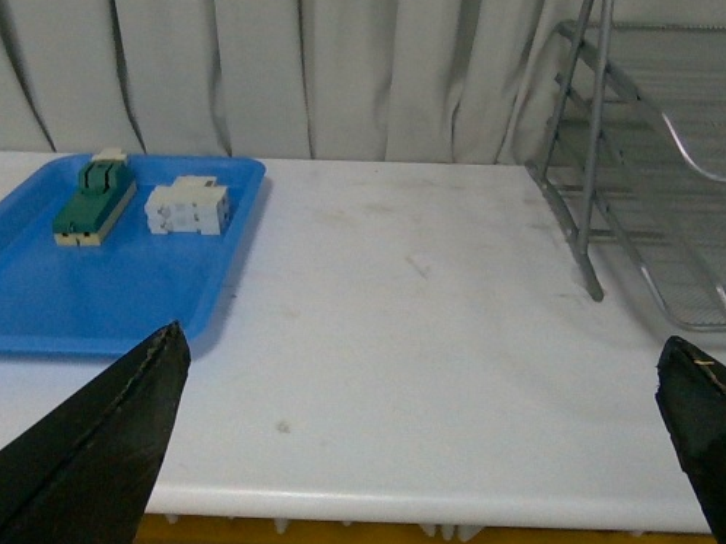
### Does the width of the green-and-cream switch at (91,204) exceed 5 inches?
No

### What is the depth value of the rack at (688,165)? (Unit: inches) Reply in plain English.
The photo places the rack at (688,165) at a depth of 15.8 inches.

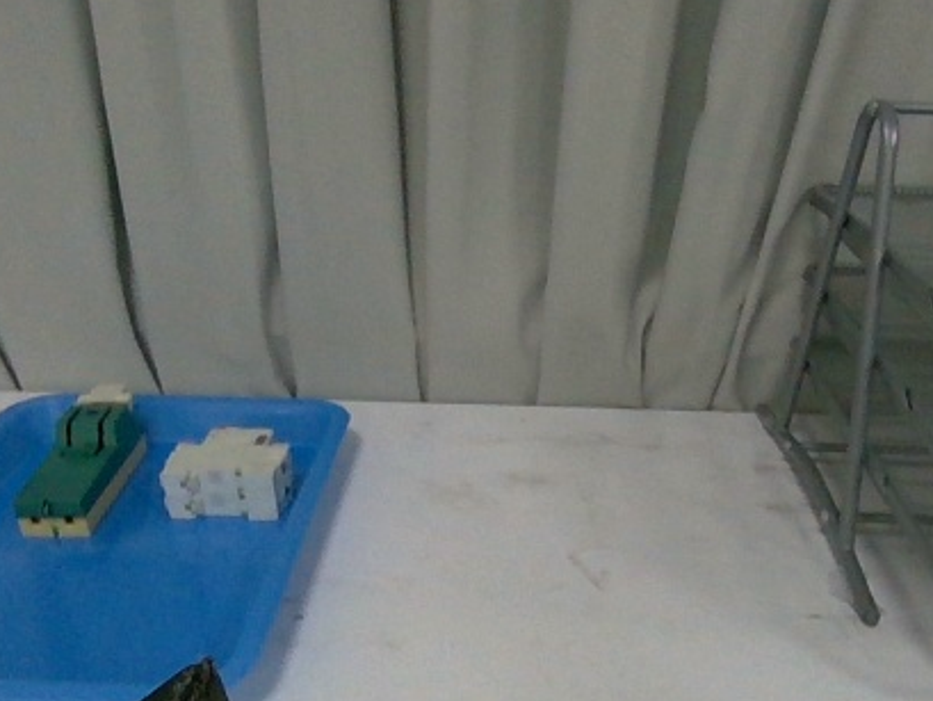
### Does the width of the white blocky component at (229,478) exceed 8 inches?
No

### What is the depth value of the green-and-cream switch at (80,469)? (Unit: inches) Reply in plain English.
The photo places the green-and-cream switch at (80,469) at a depth of 23.9 inches.

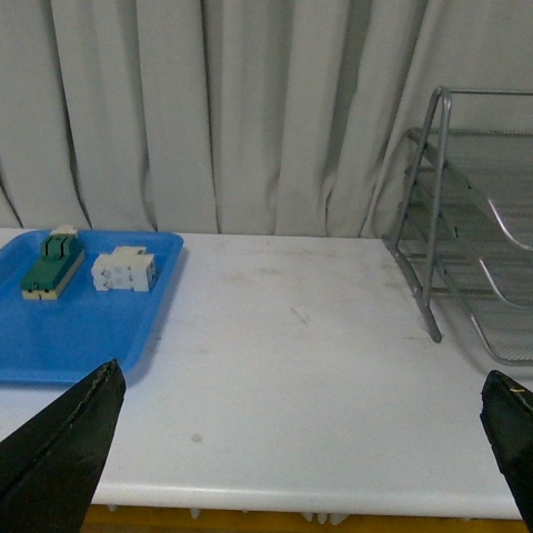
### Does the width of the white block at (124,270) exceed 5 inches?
No

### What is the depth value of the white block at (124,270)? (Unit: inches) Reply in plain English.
The photo places the white block at (124,270) at a depth of 23.6 inches.

